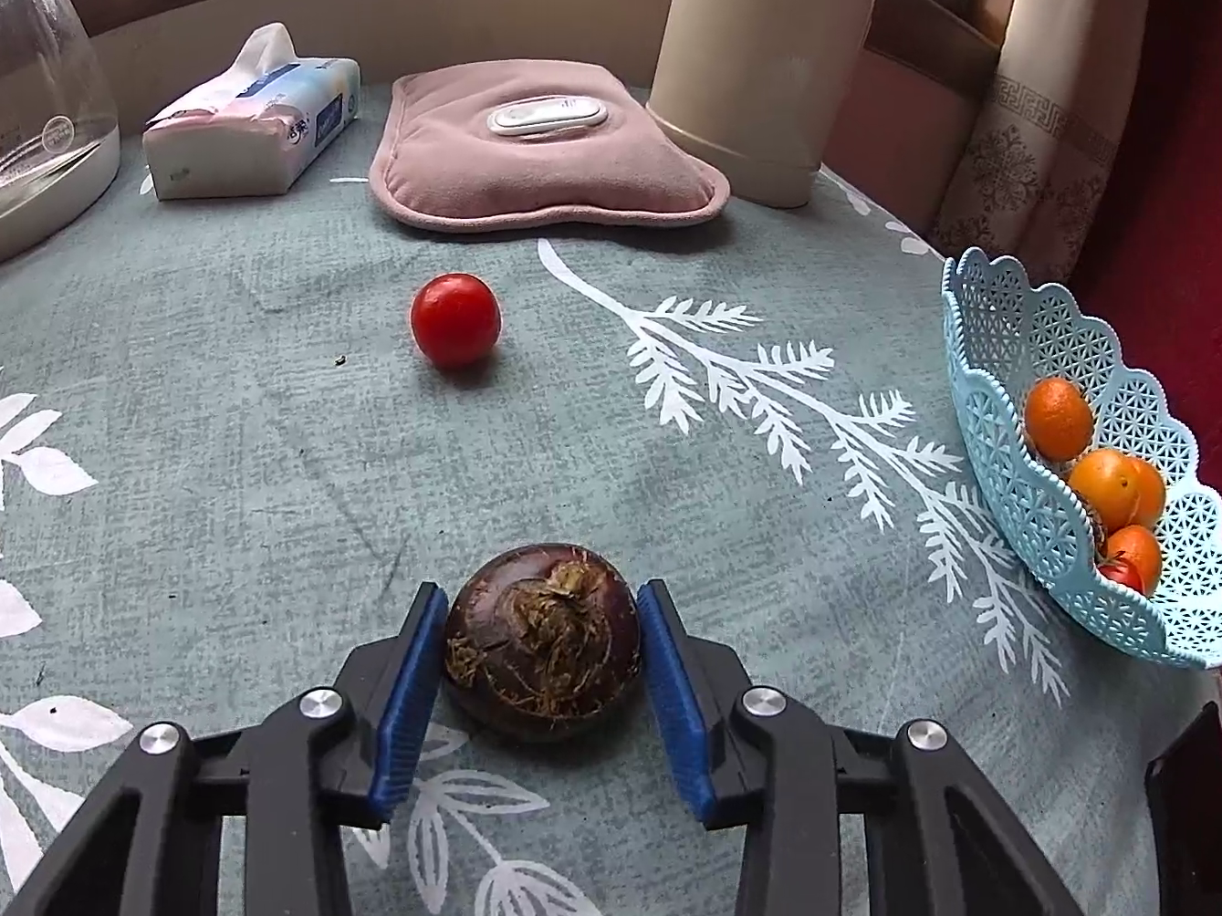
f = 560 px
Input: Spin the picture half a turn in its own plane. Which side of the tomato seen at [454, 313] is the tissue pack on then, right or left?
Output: right
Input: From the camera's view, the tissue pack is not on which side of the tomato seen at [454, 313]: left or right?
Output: right
